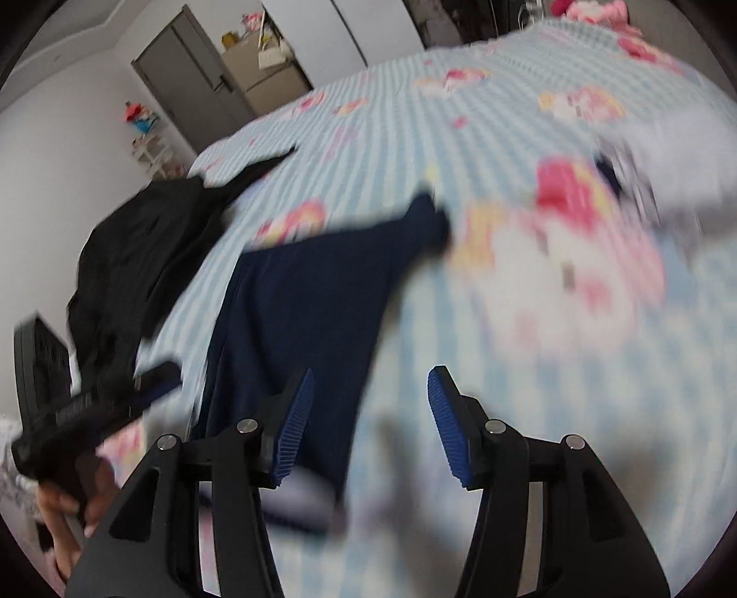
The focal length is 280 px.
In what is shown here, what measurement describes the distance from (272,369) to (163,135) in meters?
3.02

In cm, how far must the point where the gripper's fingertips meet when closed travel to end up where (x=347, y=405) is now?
4.9

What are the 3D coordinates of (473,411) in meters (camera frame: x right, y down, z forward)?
(0.035, 0.037, 0.084)

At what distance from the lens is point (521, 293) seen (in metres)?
0.17

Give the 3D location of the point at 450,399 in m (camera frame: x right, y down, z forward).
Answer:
(0.029, 0.034, 0.091)

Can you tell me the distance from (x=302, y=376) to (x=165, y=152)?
2.89 meters

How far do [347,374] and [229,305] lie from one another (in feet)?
0.52

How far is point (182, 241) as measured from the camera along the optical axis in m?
0.38

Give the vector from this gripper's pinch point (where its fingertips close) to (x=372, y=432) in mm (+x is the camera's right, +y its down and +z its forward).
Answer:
(2, 42, 25)

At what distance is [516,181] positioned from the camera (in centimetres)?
23.5

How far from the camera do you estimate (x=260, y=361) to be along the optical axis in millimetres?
208

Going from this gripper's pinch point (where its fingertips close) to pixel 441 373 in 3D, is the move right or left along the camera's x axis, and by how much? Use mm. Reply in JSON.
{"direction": "right", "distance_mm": 28}

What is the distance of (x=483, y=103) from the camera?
0.38 meters

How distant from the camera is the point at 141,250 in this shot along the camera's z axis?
1.285 feet

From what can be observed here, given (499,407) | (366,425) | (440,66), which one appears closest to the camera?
(499,407)

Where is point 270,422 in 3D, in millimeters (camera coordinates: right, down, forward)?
(-29, 37, 77)

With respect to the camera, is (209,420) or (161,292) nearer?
(209,420)

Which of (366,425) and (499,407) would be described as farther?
(366,425)

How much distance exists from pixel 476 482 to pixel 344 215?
0.29 meters

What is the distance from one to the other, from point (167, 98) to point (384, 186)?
305.3cm

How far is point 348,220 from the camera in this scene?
29.6cm

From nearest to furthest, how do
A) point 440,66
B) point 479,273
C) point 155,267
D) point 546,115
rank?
1. point 479,273
2. point 546,115
3. point 155,267
4. point 440,66

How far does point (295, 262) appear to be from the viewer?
25.7cm

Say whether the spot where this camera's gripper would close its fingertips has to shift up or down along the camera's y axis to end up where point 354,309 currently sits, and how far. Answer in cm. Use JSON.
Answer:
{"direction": "up", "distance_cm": 2.9}

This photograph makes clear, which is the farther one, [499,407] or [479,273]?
[479,273]

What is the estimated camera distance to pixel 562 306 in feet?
0.48

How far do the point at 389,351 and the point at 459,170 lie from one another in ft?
0.70
